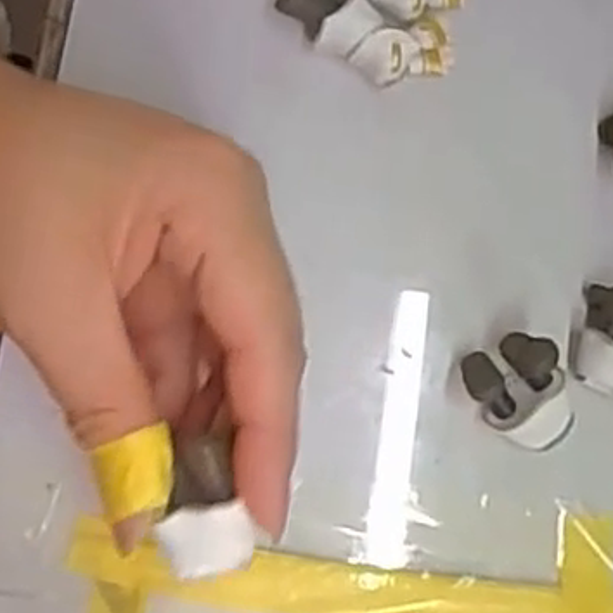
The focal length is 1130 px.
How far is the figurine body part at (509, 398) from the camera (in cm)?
30.2
